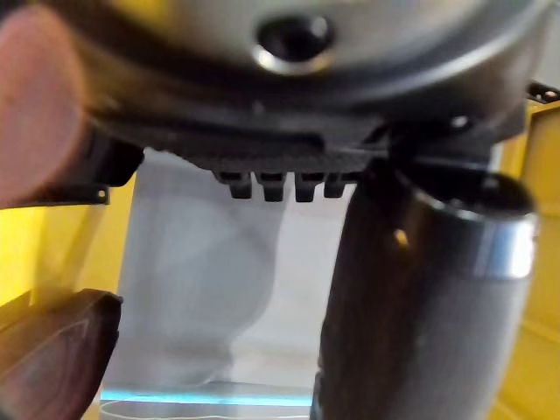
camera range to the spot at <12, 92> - 8.7 centimeters
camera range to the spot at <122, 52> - 3.9 centimeters
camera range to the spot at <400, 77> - 4.2 centimeters
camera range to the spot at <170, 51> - 3.9 centimeters
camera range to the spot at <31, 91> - 8.7 centimeters
